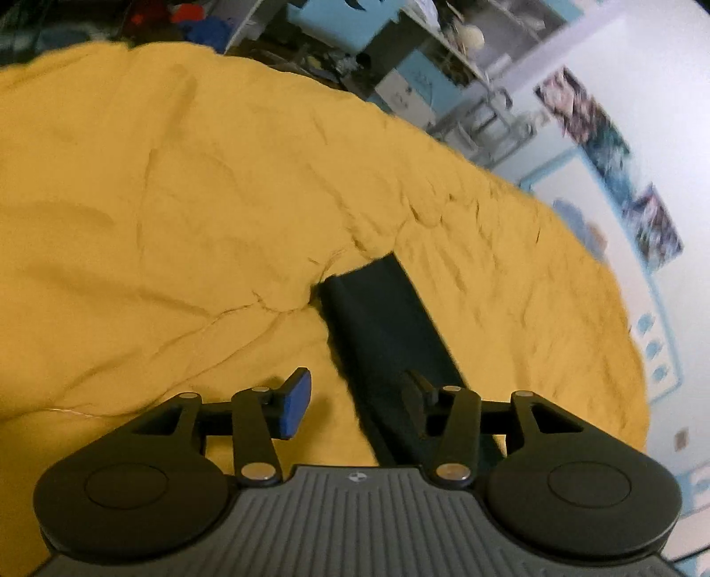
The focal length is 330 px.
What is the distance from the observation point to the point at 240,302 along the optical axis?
196 mm

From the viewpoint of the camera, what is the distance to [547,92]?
1419 mm

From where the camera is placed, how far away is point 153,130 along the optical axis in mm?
177

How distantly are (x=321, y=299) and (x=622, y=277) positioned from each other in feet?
6.251

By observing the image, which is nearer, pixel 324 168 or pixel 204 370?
pixel 204 370

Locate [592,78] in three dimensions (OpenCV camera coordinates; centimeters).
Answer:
(135.6, -124.1, 120.6)

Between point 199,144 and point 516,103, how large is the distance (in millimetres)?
2017

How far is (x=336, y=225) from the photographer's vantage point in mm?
293

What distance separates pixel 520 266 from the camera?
648 millimetres

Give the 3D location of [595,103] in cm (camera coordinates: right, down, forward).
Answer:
(135.5, -108.7, 125.7)

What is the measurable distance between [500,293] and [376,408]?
37.9 cm

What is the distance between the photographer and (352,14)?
104.1cm

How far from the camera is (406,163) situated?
413mm

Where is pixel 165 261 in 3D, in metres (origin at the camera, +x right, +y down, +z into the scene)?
(-0.107, -0.020, 0.165)

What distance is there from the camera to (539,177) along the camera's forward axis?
1.567 metres

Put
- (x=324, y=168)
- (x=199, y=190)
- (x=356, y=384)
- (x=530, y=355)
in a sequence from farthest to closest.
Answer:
1. (x=530, y=355)
2. (x=324, y=168)
3. (x=356, y=384)
4. (x=199, y=190)

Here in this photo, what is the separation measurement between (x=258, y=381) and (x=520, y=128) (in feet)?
5.684

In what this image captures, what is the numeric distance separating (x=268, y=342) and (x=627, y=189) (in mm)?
2004

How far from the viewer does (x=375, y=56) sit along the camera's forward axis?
1.604 meters

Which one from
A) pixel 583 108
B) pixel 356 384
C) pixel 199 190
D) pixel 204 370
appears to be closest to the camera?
pixel 204 370

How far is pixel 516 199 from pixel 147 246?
87.9 cm

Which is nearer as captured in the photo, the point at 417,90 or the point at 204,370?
the point at 204,370

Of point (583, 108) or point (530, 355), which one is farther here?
point (583, 108)
